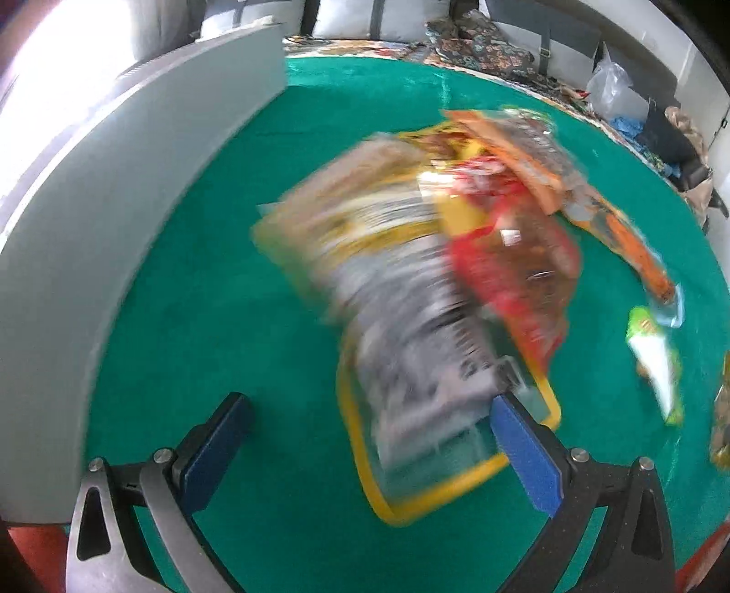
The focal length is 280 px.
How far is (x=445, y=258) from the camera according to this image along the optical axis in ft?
0.39

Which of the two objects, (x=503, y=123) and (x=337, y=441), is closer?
(x=337, y=441)

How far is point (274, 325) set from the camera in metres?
0.13

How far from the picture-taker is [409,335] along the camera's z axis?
0.11 m

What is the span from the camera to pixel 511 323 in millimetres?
108

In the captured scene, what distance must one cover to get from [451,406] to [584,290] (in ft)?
0.44

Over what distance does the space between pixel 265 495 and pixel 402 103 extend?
0.39 meters

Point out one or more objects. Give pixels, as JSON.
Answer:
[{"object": "yellow-edged packet", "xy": [410, 365]}]

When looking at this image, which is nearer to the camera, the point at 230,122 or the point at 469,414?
the point at 469,414

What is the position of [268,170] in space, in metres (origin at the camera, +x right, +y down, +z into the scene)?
(-0.077, -0.111, 0.189)

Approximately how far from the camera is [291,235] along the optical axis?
14.3 cm

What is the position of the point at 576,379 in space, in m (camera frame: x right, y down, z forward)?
(0.115, 0.037, 0.122)

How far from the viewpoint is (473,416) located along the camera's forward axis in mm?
101

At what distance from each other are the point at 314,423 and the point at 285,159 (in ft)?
0.65

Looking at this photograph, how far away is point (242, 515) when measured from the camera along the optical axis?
8.8cm

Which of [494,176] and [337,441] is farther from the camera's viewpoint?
[494,176]

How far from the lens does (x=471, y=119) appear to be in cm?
17.2

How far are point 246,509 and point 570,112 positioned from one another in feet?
3.24
